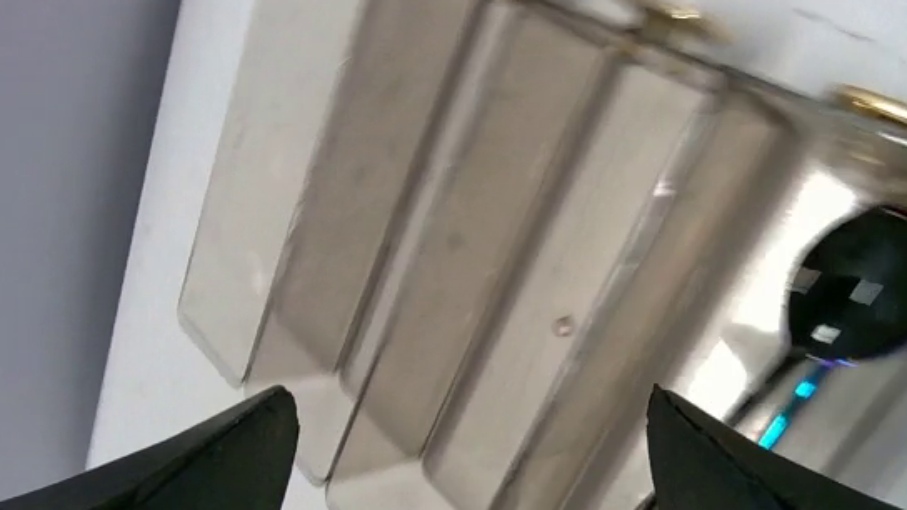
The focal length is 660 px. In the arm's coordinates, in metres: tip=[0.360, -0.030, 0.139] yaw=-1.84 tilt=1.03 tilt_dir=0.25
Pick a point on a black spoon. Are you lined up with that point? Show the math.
Black spoon: pixel (867, 290)
Spot straight below the gripper: (697, 366)
Error right in the picture ~ 0.061 m
Error up in the picture ~ 0.028 m
Picture right, in the arm's axes = (cos(yaw), sin(yaw)) = (cos(-1.84), sin(-1.84)) = (-0.266, -0.964)
Picture up, in the arm's axes = (-sin(yaw), cos(yaw)) = (0.964, -0.266)
Move = error right * picture right + error up * picture up = 0.061 * (-0.266, -0.964) + 0.028 * (0.964, -0.266) = (0.011, -0.066) m
Target = tip + move = (0.360, -0.030) + (0.011, -0.066) = (0.371, -0.096) m
Length of the move = sqrt(0.011**2 + (-0.066)**2) = 0.067 m
Lined up (within 0.02 m)? 0.067 >= 0.02, so no
